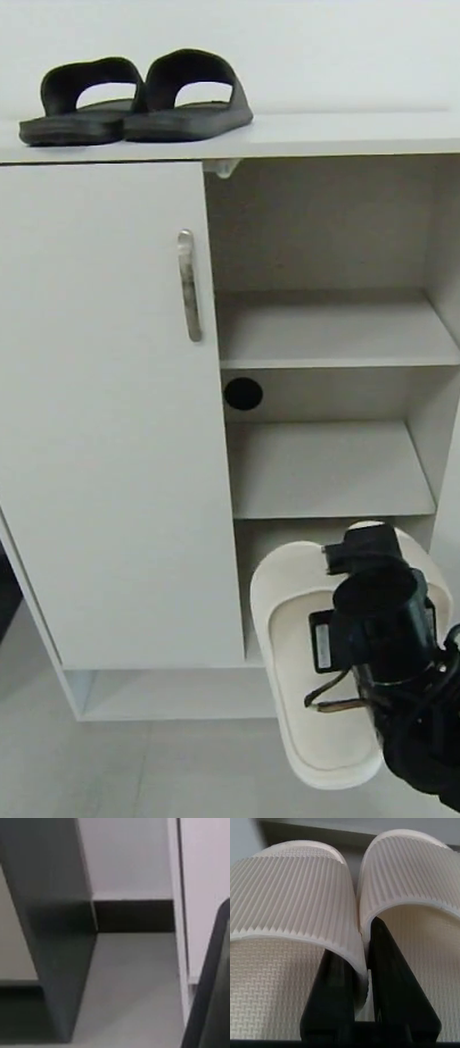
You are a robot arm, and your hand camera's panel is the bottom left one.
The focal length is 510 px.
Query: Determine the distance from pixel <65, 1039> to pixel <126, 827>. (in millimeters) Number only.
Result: 299
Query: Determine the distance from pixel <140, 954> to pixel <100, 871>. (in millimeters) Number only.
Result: 138
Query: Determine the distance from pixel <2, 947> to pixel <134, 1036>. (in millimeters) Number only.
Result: 217
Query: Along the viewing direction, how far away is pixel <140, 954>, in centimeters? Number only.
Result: 79.3
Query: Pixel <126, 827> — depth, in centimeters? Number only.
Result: 73.0
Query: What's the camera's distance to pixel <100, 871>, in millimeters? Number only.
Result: 782
